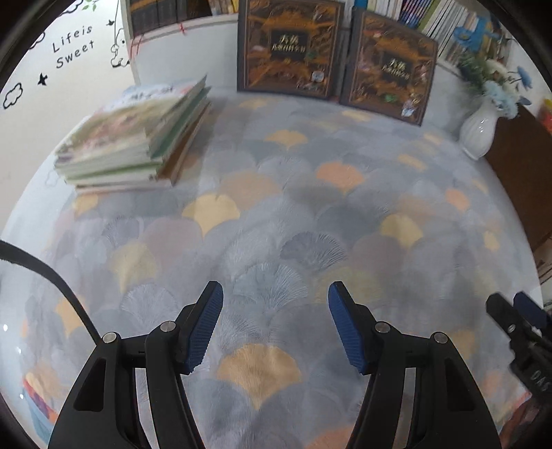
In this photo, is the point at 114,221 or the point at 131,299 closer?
the point at 131,299

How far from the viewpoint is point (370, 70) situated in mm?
297

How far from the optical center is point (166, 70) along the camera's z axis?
0.36 m

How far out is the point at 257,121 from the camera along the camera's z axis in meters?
0.30

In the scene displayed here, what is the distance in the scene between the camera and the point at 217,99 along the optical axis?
36.3 cm

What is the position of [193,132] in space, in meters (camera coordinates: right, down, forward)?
(-0.113, -0.139, 0.264)

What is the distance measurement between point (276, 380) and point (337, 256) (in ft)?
0.36

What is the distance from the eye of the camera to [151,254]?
167mm

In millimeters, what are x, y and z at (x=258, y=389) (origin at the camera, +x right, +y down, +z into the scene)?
(-10, 108, 114)

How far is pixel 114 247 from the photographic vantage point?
0.17 meters

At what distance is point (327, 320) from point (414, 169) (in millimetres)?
256

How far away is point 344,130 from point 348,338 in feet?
1.02

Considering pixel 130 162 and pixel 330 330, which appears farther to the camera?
pixel 130 162

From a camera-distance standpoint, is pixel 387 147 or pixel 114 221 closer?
pixel 114 221

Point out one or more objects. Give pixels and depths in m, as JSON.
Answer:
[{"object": "tablecloth", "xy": [276, 214], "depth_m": 0.195}]

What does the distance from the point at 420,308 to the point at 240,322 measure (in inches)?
6.08

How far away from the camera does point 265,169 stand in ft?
0.75

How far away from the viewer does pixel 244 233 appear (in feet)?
0.60
